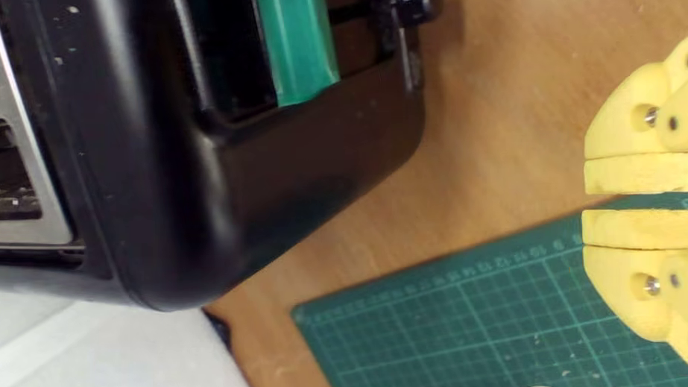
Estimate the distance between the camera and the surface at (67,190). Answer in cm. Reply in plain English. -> Seen from the camera, the surface at (67,190) lies at a depth of 24.6 centimetres.
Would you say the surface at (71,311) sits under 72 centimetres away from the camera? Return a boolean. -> true
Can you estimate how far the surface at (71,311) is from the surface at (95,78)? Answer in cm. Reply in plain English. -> A string stretched from the surface at (95,78) to the surface at (71,311) would measure 42.1 centimetres.
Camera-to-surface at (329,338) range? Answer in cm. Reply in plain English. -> The range from the camera to the surface at (329,338) is 59.7 centimetres.
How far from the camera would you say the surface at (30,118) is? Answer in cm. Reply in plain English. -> From where the picture was taken, the surface at (30,118) is about 24.4 centimetres away.
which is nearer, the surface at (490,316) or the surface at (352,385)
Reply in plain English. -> From the camera's viewpoint, the closer of the surface at (490,316) and the surface at (352,385) is the surface at (490,316).
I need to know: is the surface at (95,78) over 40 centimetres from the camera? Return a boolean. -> false
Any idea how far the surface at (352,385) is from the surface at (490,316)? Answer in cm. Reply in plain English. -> The estimated distance from the surface at (490,316) to the surface at (352,385) is 18.9 centimetres.
